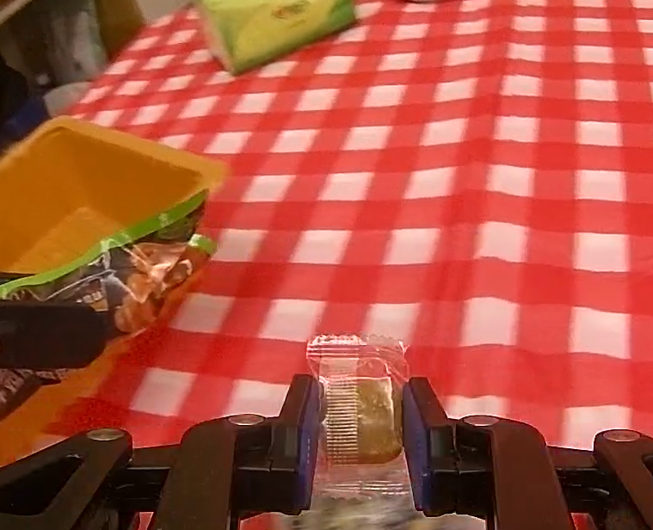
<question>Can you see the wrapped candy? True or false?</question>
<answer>True.</answer>
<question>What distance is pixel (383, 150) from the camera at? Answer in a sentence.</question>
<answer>It's 16.9 inches away.</answer>
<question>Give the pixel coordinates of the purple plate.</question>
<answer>I can't find the purple plate in this picture.</answer>
